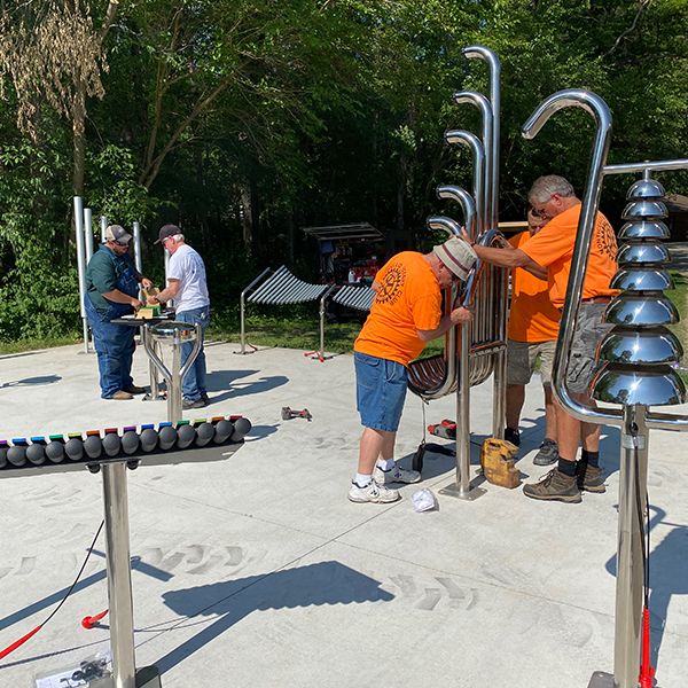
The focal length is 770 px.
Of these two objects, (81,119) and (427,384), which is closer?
(427,384)

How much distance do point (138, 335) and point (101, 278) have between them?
4207mm

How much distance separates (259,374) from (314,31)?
5.45 m

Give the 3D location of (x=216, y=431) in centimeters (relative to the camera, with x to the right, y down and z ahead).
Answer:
(-41, 28, 246)

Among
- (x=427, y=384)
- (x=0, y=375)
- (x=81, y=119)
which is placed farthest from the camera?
(x=81, y=119)

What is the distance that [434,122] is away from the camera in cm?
1795

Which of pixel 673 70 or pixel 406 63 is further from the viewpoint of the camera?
pixel 673 70

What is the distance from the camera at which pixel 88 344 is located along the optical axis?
10492 mm

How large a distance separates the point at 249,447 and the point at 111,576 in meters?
3.10

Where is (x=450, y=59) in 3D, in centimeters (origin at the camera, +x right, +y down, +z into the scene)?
(230, -618, 1670)

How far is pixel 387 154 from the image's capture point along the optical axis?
21234mm

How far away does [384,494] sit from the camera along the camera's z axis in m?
4.44

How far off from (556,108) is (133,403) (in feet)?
17.8

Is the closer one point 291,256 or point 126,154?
point 126,154

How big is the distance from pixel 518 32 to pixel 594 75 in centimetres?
239

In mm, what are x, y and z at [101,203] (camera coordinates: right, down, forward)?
(-3641, -2109, 11570)

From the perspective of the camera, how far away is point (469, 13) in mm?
14039

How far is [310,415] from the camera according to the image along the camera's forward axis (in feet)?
21.0

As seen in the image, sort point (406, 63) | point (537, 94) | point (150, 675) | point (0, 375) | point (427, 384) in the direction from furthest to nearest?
1. point (537, 94)
2. point (406, 63)
3. point (0, 375)
4. point (427, 384)
5. point (150, 675)

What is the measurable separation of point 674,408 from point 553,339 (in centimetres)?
212

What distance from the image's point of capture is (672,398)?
2156 mm

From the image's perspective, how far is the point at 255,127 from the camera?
1400 centimetres

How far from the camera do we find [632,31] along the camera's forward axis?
69.1 feet
